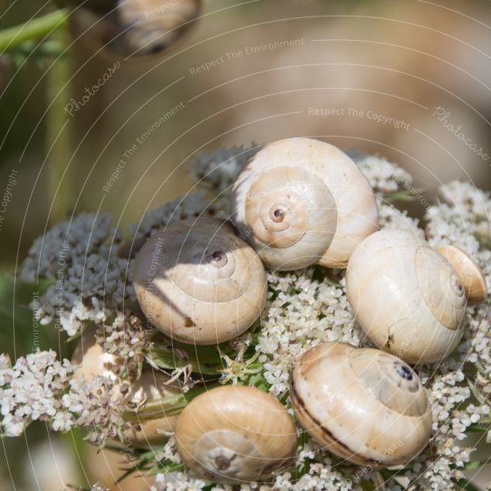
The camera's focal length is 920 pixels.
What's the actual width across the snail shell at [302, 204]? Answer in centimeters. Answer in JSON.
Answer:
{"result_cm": 1.6}
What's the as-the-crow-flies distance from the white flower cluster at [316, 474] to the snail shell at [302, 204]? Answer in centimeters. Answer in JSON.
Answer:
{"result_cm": 2.9}
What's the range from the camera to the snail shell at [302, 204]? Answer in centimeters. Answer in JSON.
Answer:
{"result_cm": 9.9}
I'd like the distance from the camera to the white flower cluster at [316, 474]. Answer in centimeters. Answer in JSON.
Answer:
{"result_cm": 10.0}
